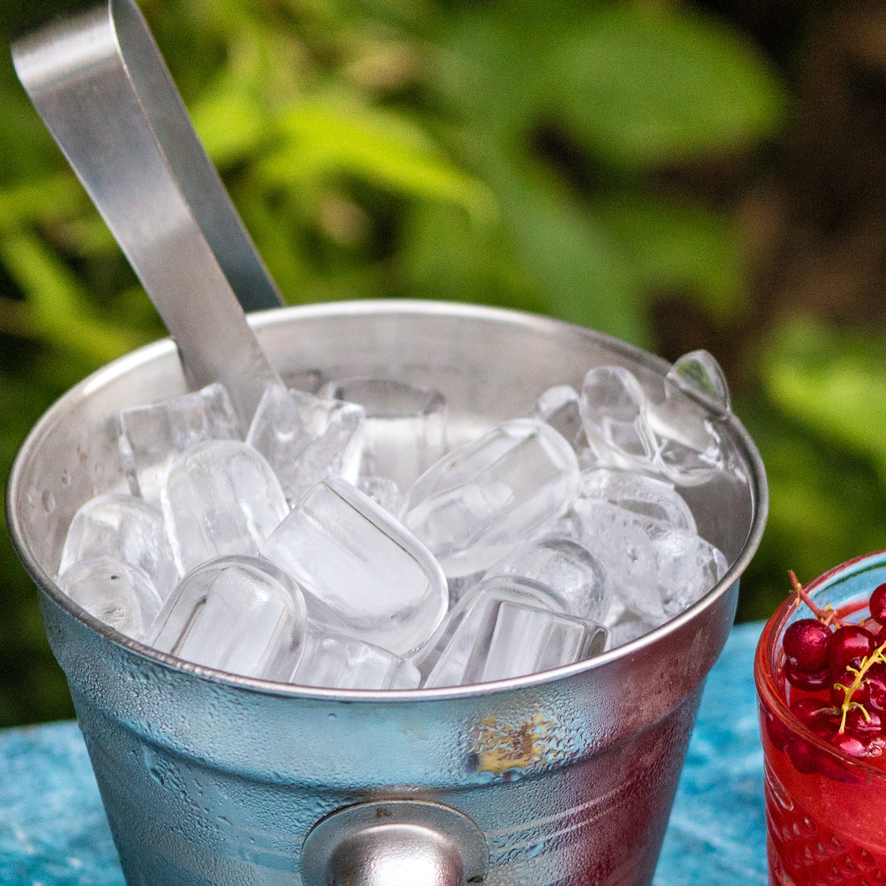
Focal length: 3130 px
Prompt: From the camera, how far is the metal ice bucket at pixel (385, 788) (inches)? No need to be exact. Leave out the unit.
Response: 21

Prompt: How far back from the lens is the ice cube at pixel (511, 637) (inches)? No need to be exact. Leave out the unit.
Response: 22

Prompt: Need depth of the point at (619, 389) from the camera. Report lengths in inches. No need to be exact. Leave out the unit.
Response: 24

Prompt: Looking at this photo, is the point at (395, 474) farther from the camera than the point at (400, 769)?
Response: yes

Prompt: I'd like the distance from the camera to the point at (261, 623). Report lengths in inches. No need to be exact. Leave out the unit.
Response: 21

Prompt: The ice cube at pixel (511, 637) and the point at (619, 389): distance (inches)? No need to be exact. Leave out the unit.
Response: 3

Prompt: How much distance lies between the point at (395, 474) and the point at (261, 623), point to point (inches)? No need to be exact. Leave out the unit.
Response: 3

